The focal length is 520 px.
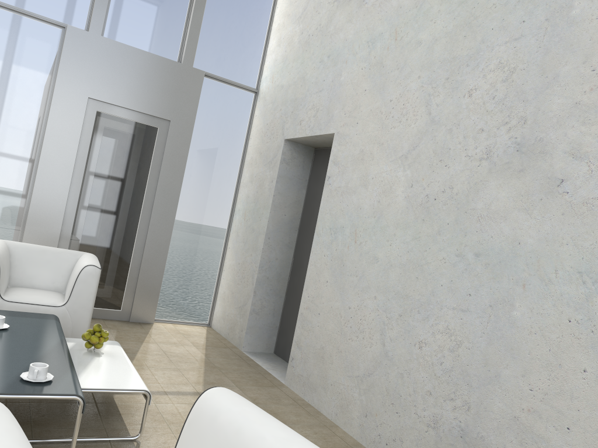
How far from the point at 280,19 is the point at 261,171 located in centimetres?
173

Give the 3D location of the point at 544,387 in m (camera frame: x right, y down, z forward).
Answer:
(1.10, 0.73, 2.32)

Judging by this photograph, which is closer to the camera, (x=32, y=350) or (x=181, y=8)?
(x=32, y=350)

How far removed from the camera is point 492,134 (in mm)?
2831

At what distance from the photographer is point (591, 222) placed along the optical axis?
2.27 metres

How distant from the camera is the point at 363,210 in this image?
3.72 metres

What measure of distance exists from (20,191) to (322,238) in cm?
289

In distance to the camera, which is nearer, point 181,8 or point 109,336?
point 109,336

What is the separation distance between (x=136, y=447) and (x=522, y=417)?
1.90 meters

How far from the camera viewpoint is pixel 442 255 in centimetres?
299

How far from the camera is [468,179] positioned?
9.59 ft

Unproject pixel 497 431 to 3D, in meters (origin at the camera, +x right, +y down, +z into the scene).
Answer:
(0.95, 0.99, 2.48)

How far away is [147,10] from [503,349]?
460 cm

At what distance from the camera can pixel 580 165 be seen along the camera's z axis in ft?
7.74

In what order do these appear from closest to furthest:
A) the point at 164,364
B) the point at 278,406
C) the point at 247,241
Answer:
the point at 278,406
the point at 164,364
the point at 247,241

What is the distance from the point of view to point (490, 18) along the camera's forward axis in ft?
9.84

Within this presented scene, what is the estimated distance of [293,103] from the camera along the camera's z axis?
5.01 metres

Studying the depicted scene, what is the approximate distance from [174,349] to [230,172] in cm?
210

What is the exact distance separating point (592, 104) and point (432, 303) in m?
1.31

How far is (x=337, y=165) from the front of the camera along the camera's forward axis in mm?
4126

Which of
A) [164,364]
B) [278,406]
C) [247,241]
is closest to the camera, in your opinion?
[278,406]

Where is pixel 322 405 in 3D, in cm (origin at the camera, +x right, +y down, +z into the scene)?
(17, 131, 373)

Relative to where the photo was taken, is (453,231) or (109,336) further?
(109,336)
